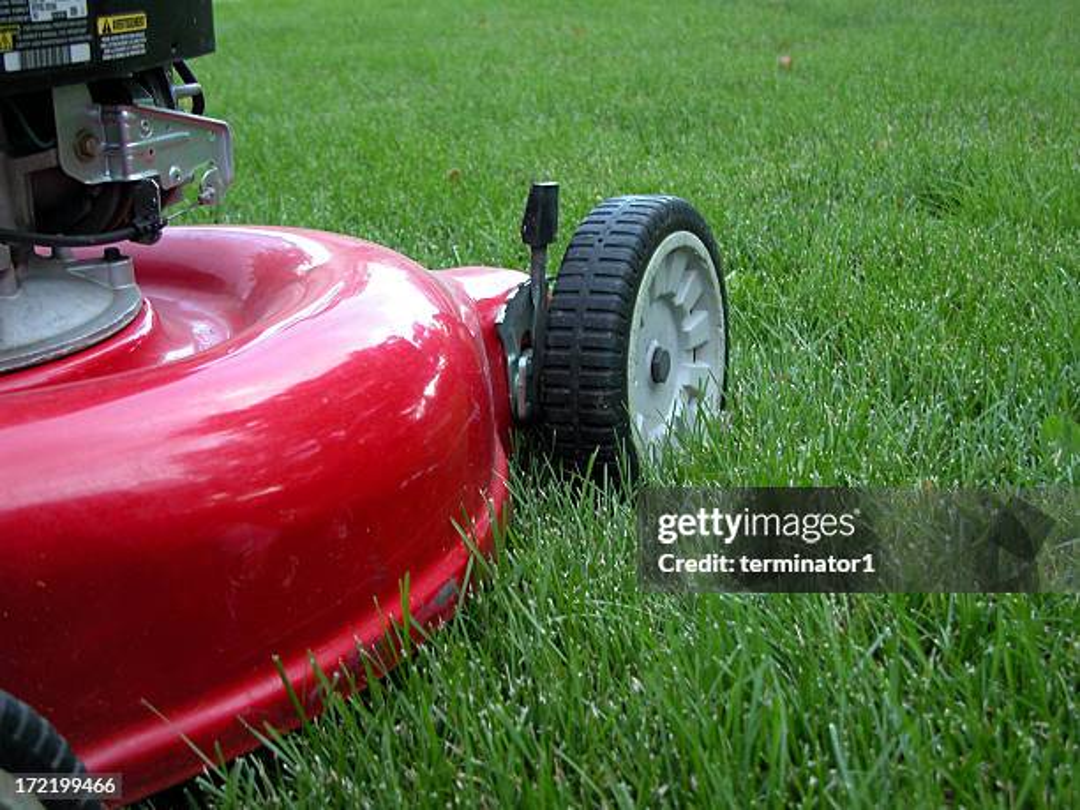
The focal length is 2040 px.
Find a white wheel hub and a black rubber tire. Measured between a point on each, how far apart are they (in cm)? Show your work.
White wheel hub: pixel (675, 341), depth ≈ 157.2 cm
Black rubber tire: pixel (604, 327), depth ≈ 140.6 cm
Offset across the image ≈ 6.0 cm
Depth offset = 157.2 − 140.6 = 16.6 cm
Straight-line distance = √(offset across the image² + depth offset²) = √(6.0² + 16.6²) = 17.7 cm
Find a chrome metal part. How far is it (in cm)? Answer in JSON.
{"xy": [519, 350], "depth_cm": 144.0}
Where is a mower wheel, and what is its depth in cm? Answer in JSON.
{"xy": [632, 334], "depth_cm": 143.4}
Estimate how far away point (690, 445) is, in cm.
148.1
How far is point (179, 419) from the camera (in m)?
1.162
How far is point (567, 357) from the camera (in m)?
1.411
